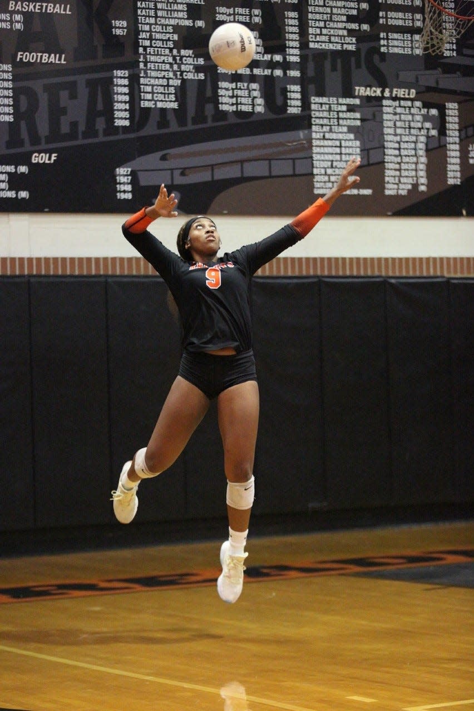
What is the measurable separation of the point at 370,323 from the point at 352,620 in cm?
856

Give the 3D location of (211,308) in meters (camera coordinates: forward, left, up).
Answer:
(11.10, 0.14, 0.25)

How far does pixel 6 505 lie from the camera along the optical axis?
18123mm

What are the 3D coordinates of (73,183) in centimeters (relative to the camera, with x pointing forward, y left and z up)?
(1887, 149, 157)

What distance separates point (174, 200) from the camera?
1094 cm

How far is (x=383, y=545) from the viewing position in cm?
1916

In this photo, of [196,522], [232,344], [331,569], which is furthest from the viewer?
[196,522]

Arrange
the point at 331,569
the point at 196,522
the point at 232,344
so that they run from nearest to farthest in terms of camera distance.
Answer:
1. the point at 232,344
2. the point at 331,569
3. the point at 196,522

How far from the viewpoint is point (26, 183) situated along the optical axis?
1853cm

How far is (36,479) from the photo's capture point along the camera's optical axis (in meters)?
18.4

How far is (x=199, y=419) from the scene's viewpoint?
11.1 meters

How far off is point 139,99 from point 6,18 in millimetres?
1583

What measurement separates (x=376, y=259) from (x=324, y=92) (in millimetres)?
1872

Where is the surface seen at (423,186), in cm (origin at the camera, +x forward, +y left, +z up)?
(2157, -193, 176)

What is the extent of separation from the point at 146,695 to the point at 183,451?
34.0 feet

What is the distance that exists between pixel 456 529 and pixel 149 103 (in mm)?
5472

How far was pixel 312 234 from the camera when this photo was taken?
20.9 m

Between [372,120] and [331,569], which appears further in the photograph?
[372,120]

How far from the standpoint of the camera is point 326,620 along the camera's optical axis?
12.7 m

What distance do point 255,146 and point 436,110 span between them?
2406 mm

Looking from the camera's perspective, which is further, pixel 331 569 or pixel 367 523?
pixel 367 523

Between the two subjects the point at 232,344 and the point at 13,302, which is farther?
the point at 13,302

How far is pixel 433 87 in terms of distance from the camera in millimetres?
21513
